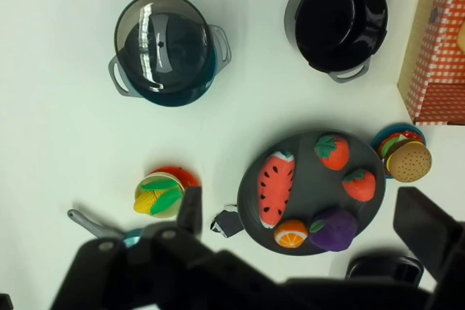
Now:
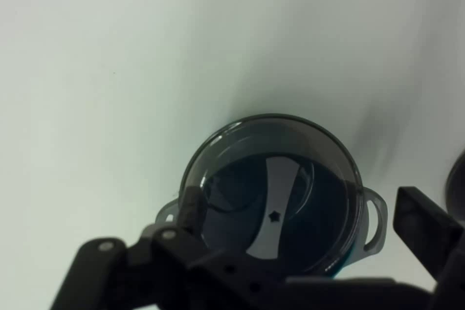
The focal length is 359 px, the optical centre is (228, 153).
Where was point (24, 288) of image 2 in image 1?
[55, 153]
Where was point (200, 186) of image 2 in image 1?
[123, 40]
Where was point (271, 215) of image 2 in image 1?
[159, 44]
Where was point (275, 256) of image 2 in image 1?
[171, 69]
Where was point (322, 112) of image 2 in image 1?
out of view
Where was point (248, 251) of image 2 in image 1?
[156, 69]
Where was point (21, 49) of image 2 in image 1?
out of view
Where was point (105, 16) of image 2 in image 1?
out of view
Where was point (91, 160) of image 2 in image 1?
[71, 58]
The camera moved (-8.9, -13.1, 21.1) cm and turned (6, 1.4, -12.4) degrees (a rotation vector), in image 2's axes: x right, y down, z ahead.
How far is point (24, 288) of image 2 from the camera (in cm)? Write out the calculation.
Match in image 1: (55, 153)
Lens distortion: small
Corrected for the turn = (55, 153) rotated by (-6, -1.4, 12.4) degrees = (44, 152)
Disparity in y = 152 - 288 = -136 px
Pixels from centre = 152 - 153 = -1 px
Depth = (focal length * move down - pixels from centre * move ahead) / disparity = (359 * (-13.1) - (-1) * 21.1) / (-136) = (-4702.9 - (-21.1)) / (-136) = -4681.8 / (-136) = 34.4 cm
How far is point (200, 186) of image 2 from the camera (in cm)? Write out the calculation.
Match in image 1: (123, 40)
Lens distortion: small
Corrected for the turn = (123, 40) rotated by (-6, -1.4, 12.4) degrees = (139, 59)
Disparity in y = 59 - 186 = -127 px
Pixels from centre = 59 - 153 = -94 px
Depth = (focal length * move down - pixels from centre * move ahead) / disparity = (359 * (-13.1) - (-94) * 21.1) / (-127) = (-4702.9 - (-1983.4)) / (-127) = -2719.5 / (-127) = 21.4 cm
